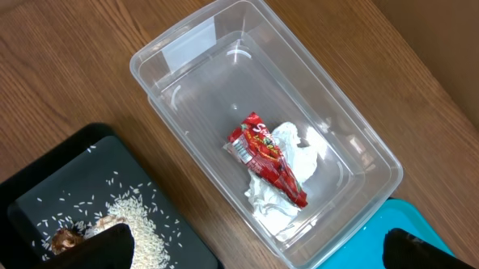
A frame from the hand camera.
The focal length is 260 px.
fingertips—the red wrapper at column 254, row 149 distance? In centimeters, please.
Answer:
The fingertips are 24.3 cm from the red wrapper at column 254, row 149.
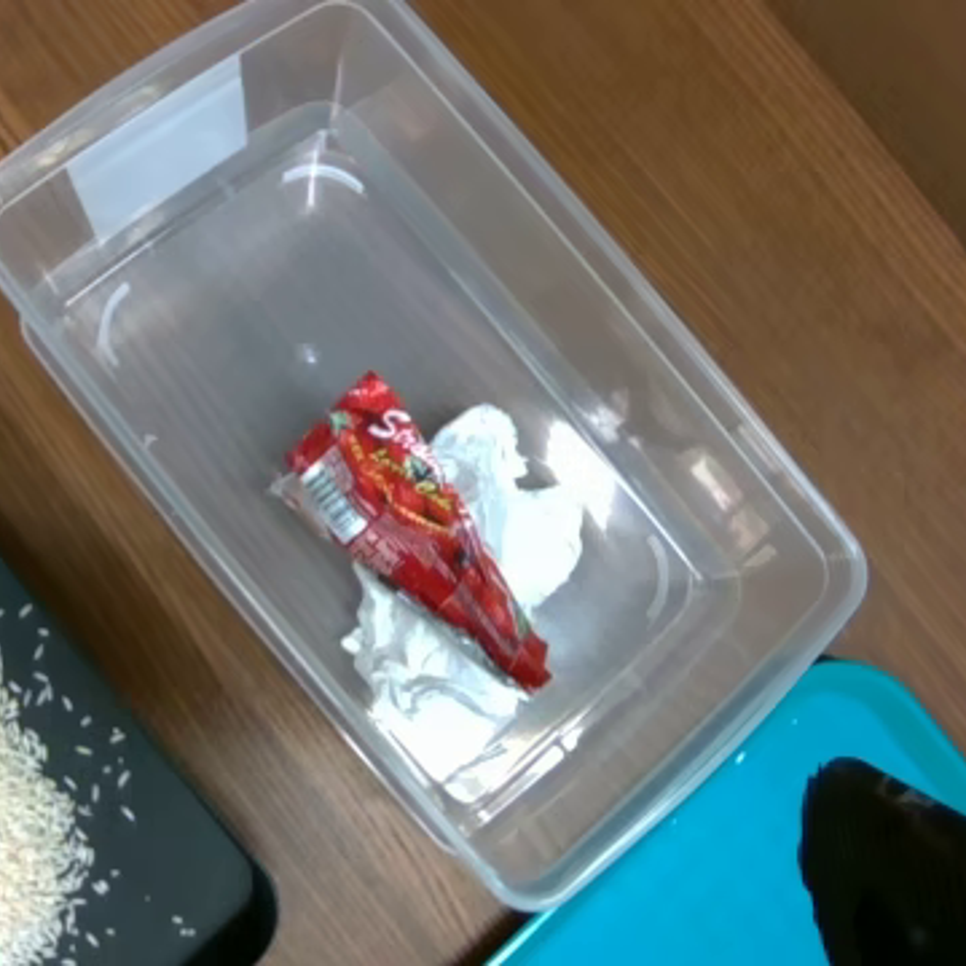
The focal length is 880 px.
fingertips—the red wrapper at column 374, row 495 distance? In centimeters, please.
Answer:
The fingertips are 24.4 cm from the red wrapper at column 374, row 495.
